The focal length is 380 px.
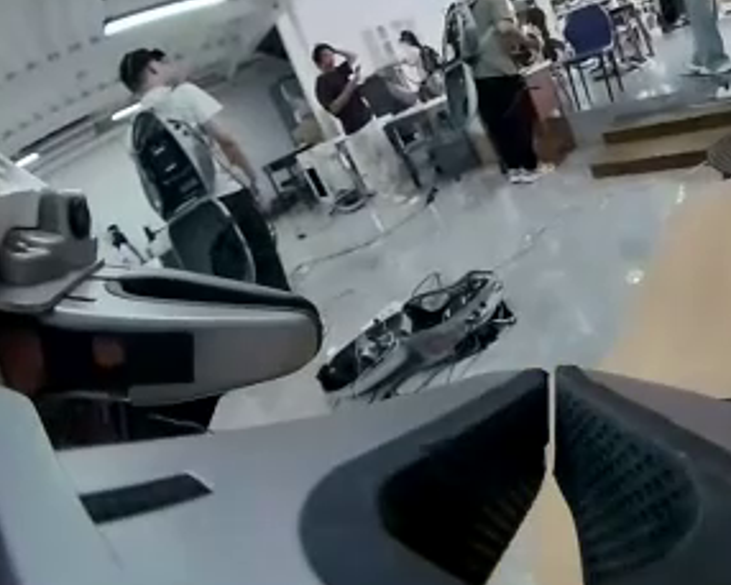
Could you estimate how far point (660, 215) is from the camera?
141.5 centimetres

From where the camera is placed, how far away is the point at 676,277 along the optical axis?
57.5 cm

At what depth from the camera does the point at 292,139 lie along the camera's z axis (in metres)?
5.63

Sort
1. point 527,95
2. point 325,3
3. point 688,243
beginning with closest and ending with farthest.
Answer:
1. point 688,243
2. point 527,95
3. point 325,3

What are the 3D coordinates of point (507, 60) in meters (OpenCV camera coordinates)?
(0.864, -1.579, 2.223)

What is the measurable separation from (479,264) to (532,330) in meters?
0.72

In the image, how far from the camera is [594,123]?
2346 millimetres

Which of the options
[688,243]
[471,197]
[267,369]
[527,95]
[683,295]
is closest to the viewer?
[267,369]

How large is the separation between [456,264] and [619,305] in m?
1.12

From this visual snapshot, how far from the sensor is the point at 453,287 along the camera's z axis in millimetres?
1739

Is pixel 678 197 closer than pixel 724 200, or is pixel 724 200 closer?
pixel 724 200

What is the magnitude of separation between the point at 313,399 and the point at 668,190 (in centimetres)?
204.8

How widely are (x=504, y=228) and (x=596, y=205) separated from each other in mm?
593

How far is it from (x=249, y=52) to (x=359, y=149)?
2.45 m

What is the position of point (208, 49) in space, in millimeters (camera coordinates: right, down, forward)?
(-2393, -3029, 4961)

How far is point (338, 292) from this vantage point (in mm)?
2848

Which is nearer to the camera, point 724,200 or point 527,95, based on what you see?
point 724,200

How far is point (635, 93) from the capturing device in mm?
2292

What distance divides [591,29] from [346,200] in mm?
3461

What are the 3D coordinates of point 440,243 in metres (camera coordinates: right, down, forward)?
(0.482, -0.311, 2.581)

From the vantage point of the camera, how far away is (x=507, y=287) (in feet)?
5.74

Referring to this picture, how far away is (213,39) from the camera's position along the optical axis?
4.90 metres
